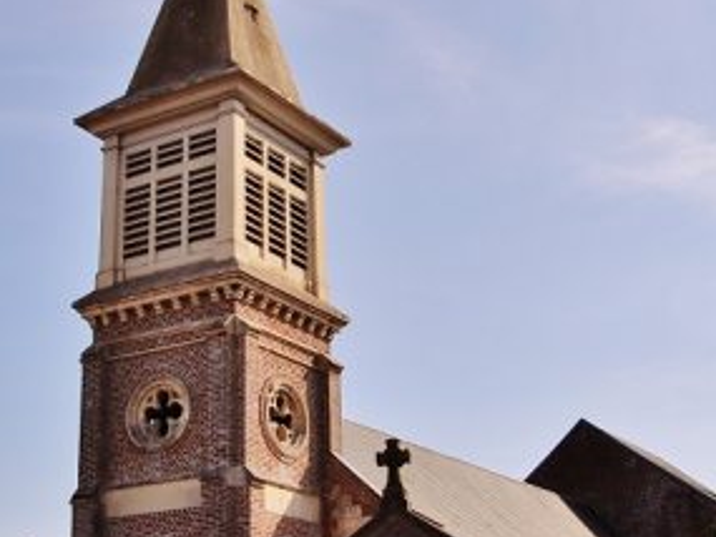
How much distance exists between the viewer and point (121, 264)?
88.7 ft

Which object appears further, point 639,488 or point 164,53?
point 639,488

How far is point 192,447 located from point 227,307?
2739 mm

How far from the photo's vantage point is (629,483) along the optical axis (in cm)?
4105

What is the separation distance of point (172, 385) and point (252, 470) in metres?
2.57

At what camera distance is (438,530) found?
67.5 feet

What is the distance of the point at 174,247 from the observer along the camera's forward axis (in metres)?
26.5

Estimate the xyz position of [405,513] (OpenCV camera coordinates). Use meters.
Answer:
(0.75, 3.91, 21.01)

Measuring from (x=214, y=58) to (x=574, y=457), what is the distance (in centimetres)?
2094

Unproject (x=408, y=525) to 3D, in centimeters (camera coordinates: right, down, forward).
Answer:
(79, 408, 2086)

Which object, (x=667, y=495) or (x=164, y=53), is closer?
(x=164, y=53)

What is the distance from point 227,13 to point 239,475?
10.3 meters

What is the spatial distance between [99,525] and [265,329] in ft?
16.2

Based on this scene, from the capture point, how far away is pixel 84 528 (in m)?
25.1

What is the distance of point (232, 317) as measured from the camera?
24.9 m

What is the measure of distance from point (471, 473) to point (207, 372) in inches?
456

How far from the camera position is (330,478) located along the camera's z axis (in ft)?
86.8

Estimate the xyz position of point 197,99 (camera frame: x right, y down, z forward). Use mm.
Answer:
(-3321, -3493, 26944)

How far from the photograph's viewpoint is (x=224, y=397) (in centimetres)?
2444

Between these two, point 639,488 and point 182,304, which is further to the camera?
point 639,488

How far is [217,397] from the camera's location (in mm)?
24511
